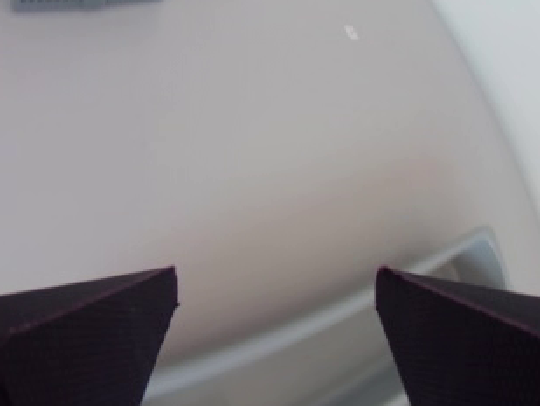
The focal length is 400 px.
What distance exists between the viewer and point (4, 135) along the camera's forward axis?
22.3 centimetres

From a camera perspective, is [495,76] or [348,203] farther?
[495,76]

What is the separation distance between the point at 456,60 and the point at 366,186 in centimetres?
35.2

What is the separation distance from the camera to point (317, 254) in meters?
0.312

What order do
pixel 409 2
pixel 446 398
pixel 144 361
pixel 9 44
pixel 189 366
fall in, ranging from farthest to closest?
pixel 409 2, pixel 9 44, pixel 189 366, pixel 144 361, pixel 446 398

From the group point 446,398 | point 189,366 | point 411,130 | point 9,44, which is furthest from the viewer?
point 411,130

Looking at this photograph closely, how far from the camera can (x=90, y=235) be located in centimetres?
23.5

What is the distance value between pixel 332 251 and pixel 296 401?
12.4 cm

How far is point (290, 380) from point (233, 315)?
0.064 meters

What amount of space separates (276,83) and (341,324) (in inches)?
8.52

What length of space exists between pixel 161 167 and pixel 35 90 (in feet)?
0.365

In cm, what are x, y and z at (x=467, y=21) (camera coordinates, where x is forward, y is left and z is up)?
(55.8, -33.2, 29.9)

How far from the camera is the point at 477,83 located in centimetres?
56.4

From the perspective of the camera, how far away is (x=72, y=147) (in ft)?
0.805

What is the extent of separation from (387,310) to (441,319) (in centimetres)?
2.9

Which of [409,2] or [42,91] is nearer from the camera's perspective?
[42,91]

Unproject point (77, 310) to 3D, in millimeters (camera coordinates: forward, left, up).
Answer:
(66, 36, -20)

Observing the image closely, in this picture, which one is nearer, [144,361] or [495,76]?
[144,361]

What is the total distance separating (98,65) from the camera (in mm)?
272

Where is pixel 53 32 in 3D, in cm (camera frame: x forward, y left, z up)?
(26.0, 17.3, 13.1)

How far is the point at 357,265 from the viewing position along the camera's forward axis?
0.328 metres

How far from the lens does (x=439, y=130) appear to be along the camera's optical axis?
455 mm

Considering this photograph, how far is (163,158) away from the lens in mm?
276
